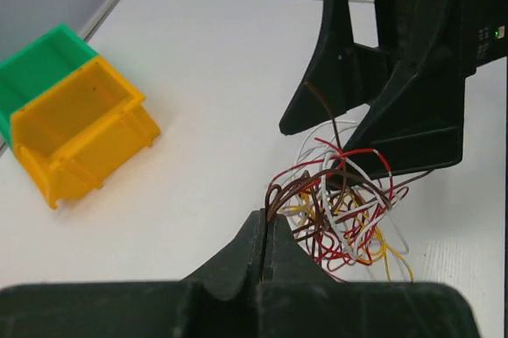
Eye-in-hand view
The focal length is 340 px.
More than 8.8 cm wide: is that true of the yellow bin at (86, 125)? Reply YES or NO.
YES.
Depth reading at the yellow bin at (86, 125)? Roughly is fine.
Somewhere near 51 cm.
